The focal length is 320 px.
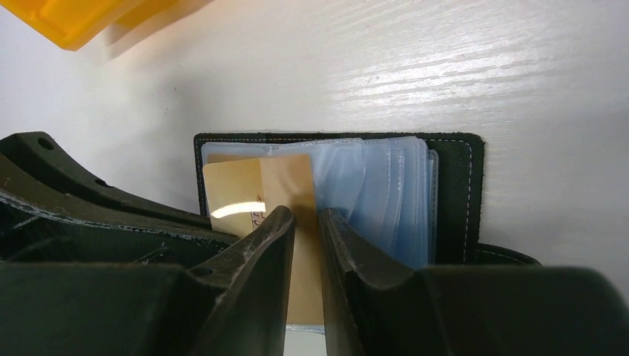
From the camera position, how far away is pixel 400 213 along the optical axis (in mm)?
132

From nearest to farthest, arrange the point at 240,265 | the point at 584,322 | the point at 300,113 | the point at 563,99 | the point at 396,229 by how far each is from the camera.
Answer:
1. the point at 584,322
2. the point at 240,265
3. the point at 563,99
4. the point at 396,229
5. the point at 300,113

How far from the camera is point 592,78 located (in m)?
0.10

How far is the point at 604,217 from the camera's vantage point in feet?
0.33

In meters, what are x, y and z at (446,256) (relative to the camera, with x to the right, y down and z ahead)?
(0.053, 0.032, 0.126)

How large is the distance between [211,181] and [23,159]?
0.08m

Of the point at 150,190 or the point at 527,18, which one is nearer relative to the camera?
the point at 527,18

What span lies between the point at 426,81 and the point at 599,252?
8.1 centimetres

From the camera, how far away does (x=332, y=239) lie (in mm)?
105

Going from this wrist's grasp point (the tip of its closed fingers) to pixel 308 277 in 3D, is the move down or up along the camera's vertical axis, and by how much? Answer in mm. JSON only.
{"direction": "down", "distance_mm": 30}

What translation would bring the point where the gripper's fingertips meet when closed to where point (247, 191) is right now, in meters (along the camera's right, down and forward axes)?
(-0.029, -0.011, 0.009)

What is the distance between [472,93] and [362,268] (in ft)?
0.26

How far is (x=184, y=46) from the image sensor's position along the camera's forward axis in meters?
0.20

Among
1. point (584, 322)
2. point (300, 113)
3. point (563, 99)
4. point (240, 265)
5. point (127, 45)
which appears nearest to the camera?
point (584, 322)

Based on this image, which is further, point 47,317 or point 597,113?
point 597,113

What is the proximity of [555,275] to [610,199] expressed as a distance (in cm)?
9.3

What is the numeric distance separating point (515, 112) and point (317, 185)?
0.08 metres

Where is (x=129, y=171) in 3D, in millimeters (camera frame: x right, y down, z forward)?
(-150, -4, 261)

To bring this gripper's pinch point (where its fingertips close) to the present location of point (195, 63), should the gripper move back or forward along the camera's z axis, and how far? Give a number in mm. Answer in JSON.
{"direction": "forward", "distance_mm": 47}

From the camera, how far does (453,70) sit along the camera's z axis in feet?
0.38

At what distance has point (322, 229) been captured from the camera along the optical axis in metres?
0.13

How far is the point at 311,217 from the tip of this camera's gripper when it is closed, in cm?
0.3

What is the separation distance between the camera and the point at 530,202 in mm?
110

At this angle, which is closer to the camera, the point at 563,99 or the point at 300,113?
the point at 563,99

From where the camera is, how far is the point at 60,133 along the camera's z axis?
33.0 centimetres

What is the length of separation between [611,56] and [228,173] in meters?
0.15

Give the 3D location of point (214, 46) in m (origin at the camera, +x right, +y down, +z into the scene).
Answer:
(-0.056, -0.076, 0.185)
